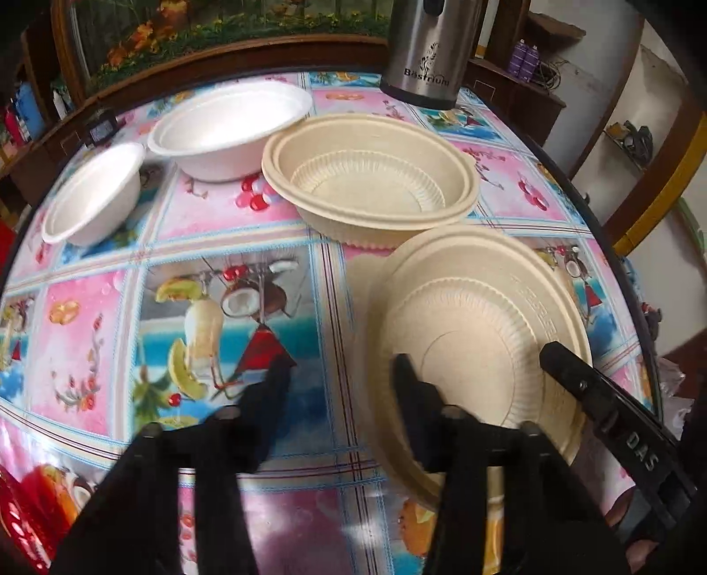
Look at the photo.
Along the camera's viewing axis, the large white bowl @ column 229, row 128 is 232 mm out.
Measured in 3D, the distance from the tan bowl @ column 370, row 177 to the large white bowl @ column 229, row 128 is 159 mm.
The distance between the lens and the tablecloth @ column 212, row 230 is 186 mm.
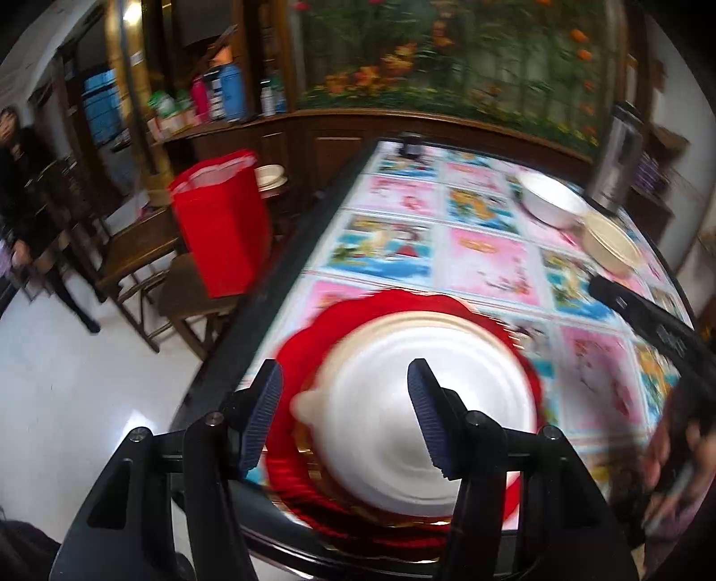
Along the camera's viewing axis, the red bag @ column 219, row 224 is 525 mm out.
Measured in 3D, the distance from the red scalloped plate @ column 304, row 340 to the red bag @ column 219, row 224 is 436 mm.
The distance between the lens and the white plate @ column 402, row 402 is 172 mm.
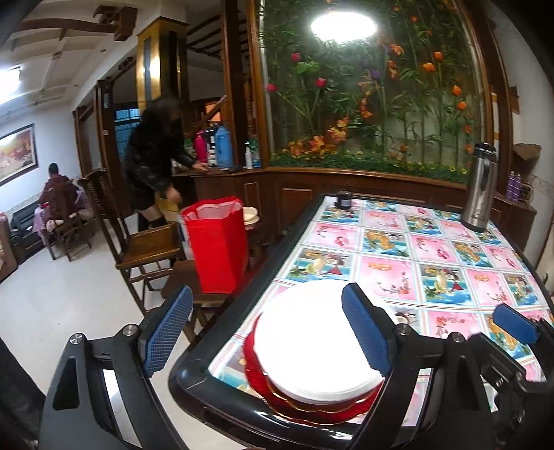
Along the camera's viewing axis, the red bag @ column 216, row 249 is 686 mm out.
Measured in 3D, the distance from the patterned cloth @ column 415, row 263 to the small dark cup @ column 343, row 199 is 362 mm.
The distance between the lens and the small dark cup @ column 343, row 199 is 707 mm.
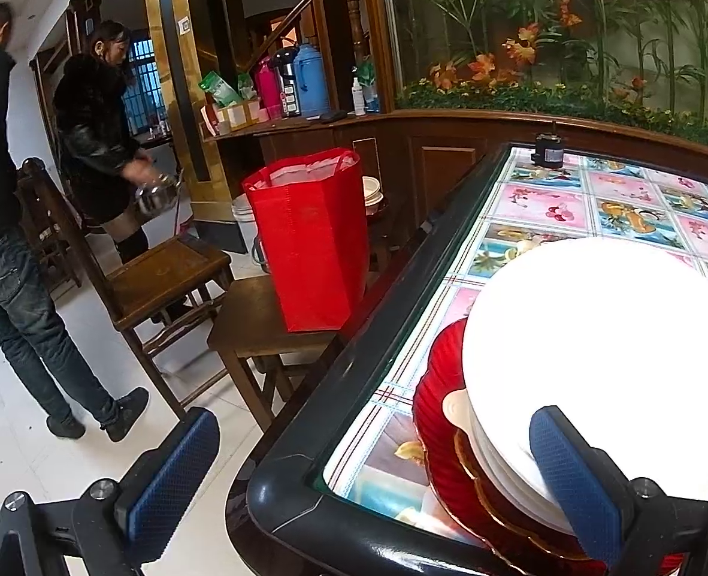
Along the camera's viewing axis, the red bag @ column 306, row 238 is 622 mm out.
Measured in 3D, the distance from the large ribbed red plate @ column 439, row 429 to the red bag @ column 306, row 238 is 498 mm.
The distance between the lens and the point at column 582, row 193 is 481 mm.
